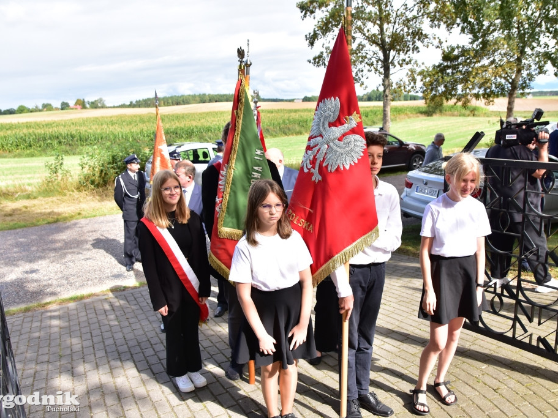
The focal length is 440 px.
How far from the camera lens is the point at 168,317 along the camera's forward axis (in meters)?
3.76

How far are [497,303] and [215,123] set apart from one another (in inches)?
1460

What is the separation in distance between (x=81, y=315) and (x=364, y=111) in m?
45.0

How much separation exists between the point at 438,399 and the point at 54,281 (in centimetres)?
664

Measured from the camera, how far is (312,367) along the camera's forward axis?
13.8 feet

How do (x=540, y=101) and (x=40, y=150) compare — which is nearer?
(x=40, y=150)

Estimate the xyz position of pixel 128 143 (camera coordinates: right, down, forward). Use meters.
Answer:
(-6.05, -2.63, 17.73)

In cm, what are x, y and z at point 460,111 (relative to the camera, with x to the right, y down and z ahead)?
(2043, -1105, 4938)

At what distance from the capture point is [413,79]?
61.9ft

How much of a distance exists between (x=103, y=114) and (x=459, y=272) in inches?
2488

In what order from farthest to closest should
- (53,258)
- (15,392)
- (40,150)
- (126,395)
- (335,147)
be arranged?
(40,150)
(53,258)
(126,395)
(335,147)
(15,392)

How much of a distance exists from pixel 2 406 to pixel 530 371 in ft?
13.1

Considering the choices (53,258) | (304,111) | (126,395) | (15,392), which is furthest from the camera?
(304,111)

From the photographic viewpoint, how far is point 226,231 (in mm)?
3660

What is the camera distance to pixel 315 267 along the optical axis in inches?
128

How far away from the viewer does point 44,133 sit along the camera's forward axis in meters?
36.7

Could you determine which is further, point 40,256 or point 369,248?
point 40,256

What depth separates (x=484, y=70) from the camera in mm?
17176

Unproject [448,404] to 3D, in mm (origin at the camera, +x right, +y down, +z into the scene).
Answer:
(1339, 1546, 3470)

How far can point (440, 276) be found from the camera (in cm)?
330

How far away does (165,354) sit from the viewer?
461cm

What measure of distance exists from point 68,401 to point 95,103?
83.8 metres

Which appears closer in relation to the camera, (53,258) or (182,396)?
(182,396)
